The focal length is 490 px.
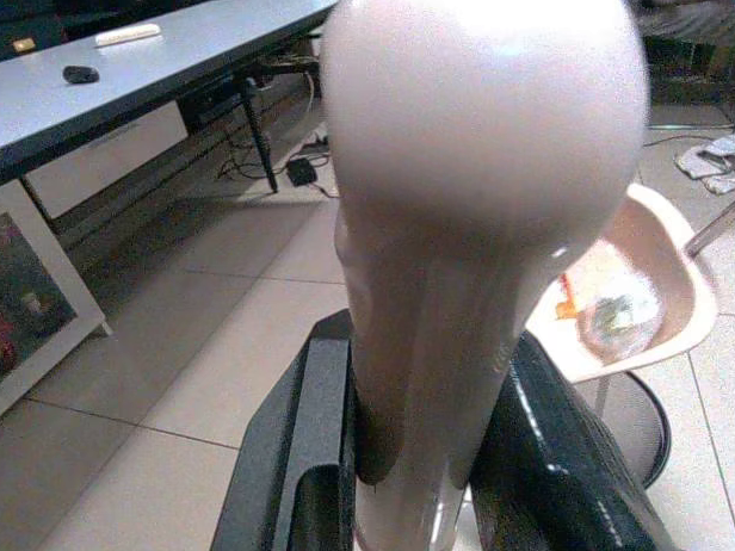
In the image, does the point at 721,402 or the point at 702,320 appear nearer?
the point at 702,320

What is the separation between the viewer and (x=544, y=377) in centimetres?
6.8

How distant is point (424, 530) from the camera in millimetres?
88

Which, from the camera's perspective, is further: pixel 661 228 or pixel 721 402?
pixel 721 402

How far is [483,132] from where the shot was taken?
0.053 metres

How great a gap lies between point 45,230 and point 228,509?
1.266 metres

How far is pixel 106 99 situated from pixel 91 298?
867 mm

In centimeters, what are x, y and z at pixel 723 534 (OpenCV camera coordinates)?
(51.0, 37.1, 69.3)

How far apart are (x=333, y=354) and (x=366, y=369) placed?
0.014 m

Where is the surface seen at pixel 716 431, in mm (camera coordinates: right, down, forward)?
(584, 261, 806)

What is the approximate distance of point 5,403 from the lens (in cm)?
107.8

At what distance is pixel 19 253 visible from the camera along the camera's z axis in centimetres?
106.9

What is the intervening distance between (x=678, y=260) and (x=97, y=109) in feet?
2.078

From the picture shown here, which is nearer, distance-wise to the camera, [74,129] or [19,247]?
[74,129]

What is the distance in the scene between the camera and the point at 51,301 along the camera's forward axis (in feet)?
3.808

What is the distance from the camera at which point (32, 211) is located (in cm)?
106.6

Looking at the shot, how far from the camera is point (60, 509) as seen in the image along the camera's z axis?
883 millimetres

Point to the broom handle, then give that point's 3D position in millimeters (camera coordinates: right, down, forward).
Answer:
(462,226), at (10, -5, 54)
